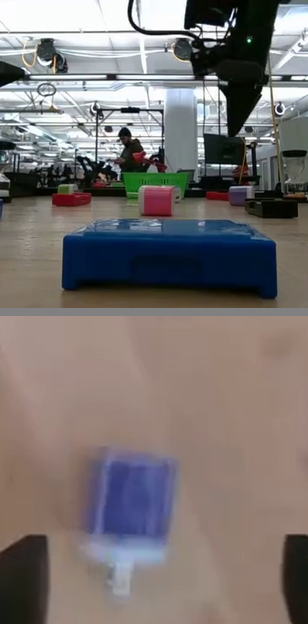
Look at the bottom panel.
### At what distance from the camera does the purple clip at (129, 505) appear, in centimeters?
~22.1 centimeters

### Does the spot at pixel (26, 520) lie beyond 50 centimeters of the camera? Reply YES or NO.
NO

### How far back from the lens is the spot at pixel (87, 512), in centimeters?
~21.7 centimeters

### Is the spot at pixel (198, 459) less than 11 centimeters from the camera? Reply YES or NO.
NO

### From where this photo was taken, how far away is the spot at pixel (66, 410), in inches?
~8.2 inches

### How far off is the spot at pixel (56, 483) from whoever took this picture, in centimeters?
~21.2 centimeters

